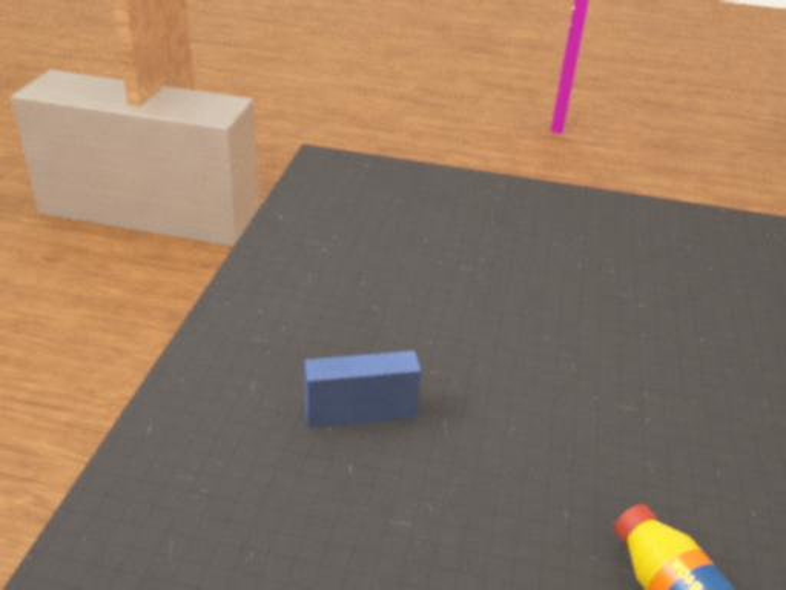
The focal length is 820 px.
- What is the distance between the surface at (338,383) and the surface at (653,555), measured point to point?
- 272 millimeters.
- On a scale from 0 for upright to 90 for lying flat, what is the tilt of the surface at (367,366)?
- 89°.
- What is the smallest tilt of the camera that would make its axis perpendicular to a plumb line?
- 37°.
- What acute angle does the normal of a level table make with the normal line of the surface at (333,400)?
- 90°.
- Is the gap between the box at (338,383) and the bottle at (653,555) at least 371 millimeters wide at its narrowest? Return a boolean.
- False
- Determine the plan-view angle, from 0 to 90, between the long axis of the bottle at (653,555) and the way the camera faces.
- 27°.
